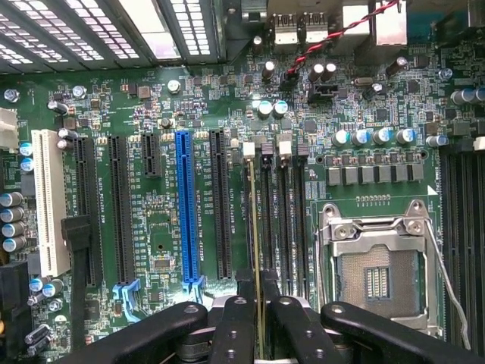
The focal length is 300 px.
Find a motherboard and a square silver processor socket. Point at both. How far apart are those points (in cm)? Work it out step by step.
Motherboard: pixel (159, 242), depth ~ 18.8 cm
Square silver processor socket: pixel (377, 279), depth ~ 18.7 cm
Offset in the image plane ~ 14.0 cm
Depth offset = 18.8 - 18.7 = 0.1 cm
Straight-line distance = sqrt(offset in the image plane**2 + depth offset**2) = sqrt(14.0**2 + 0.1**2) = 14.0 cm
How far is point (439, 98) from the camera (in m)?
0.188
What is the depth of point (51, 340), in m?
0.188
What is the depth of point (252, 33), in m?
0.179
